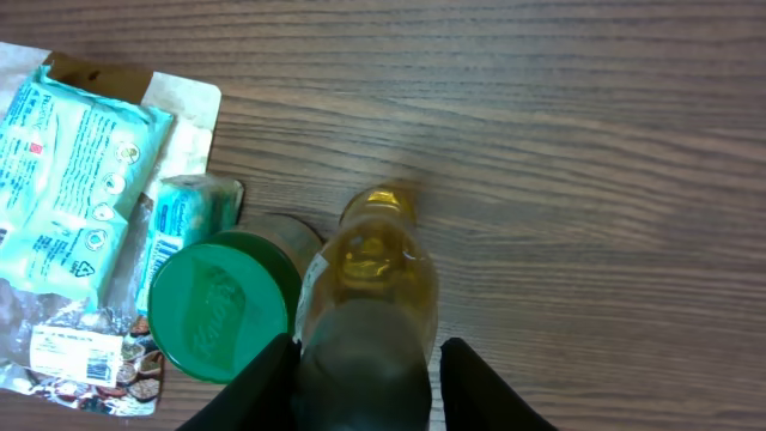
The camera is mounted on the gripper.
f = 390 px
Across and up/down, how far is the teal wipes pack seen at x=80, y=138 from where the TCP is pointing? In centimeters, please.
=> 17 cm to the left and 2 cm up.
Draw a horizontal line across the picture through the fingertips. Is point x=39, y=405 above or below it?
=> Below.
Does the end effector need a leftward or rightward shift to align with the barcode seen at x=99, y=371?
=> Left.
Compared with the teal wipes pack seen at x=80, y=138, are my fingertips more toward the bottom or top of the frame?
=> Bottom.
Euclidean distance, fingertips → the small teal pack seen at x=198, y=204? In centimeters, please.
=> 15 cm.
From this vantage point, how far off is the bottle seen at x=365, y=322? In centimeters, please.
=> 8 cm.
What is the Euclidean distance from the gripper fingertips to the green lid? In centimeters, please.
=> 10 cm.
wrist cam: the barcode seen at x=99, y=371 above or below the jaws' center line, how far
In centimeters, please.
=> 12 cm down.
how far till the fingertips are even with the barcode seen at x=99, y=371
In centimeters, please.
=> 11 cm.
